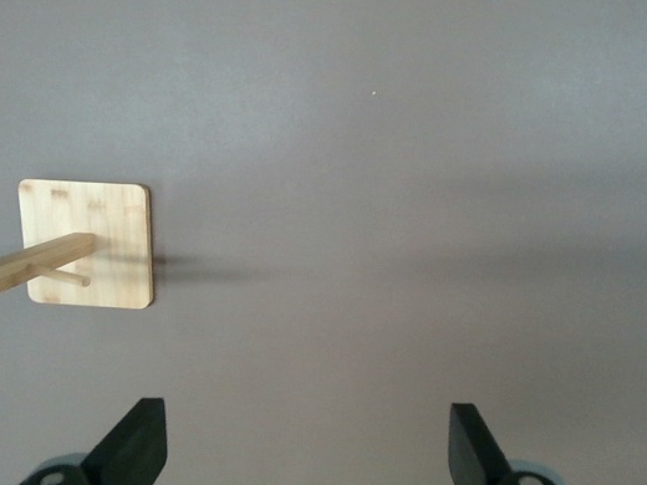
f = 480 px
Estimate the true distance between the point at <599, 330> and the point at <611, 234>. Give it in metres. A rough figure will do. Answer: Around 0.13 metres
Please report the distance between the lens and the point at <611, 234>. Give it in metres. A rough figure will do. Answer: Around 0.58 metres
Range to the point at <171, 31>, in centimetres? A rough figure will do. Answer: Around 57 centimetres
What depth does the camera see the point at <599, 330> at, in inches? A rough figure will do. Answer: Around 24 inches
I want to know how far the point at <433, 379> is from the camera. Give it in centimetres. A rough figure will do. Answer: Around 63 centimetres
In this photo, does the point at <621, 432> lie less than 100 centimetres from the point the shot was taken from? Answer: Yes
